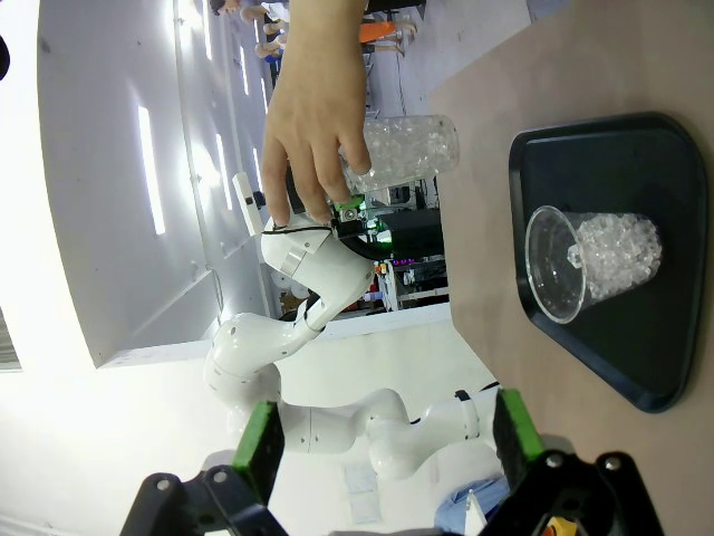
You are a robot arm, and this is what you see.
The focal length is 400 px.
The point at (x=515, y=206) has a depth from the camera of 54 centimetres.
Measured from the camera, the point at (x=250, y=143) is 608 centimetres away.
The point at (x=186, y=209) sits 356 centimetres from the camera.
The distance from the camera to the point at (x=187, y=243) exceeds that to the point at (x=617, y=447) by 317 centimetres.
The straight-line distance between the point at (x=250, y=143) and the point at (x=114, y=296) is 454 centimetres.
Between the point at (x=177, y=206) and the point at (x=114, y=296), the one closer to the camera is the point at (x=114, y=296).
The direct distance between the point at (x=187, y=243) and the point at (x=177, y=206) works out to 38 centimetres.
